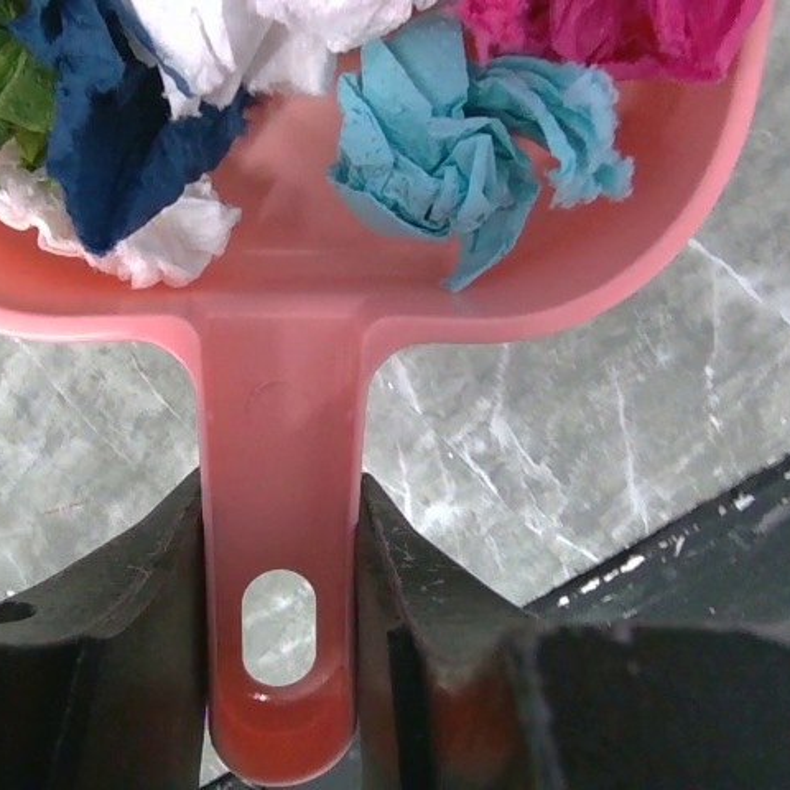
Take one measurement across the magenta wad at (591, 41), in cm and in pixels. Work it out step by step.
Actual size ≈ 3.6 cm
Edge pixels: (473, 41), (741, 41)
Size in pixels = 741 − 473 = 268 px
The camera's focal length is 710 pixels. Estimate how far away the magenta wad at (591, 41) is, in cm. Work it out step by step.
Depth = focal length × actual size ÷ size in pixels = 710 × 3.6 ÷ 268 = 9.5 cm
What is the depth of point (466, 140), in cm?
10.2
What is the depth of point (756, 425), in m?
0.201
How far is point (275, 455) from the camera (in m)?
0.115
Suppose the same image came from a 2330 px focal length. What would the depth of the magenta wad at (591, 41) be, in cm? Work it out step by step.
Depth = focal length × actual size ÷ size in pixels = 2330 × 3.6 ÷ 268 = 31.3 cm
